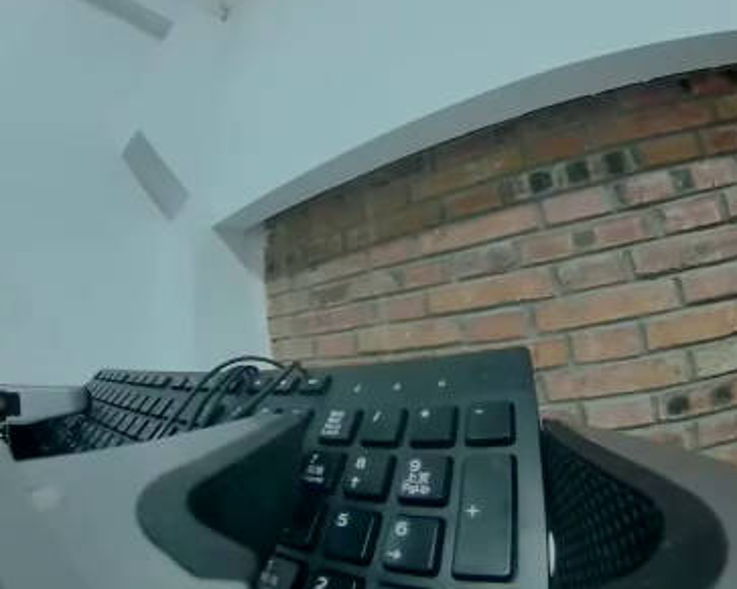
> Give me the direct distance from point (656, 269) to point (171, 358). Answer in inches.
Point (656, 269) and point (171, 358) sit about 40.8 in from each other.
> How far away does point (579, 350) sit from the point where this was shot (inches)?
Along the camera's viewing axis, point (579, 350) is 16.5 in out.
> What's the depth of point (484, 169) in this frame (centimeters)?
The camera sees point (484, 169) at a depth of 52.3 cm.
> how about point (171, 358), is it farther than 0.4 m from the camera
Yes.
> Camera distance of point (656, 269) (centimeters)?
Measured from the camera, point (656, 269) is 35.2 cm away.
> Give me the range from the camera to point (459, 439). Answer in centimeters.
Measured from the camera, point (459, 439) is 9.1 cm away.
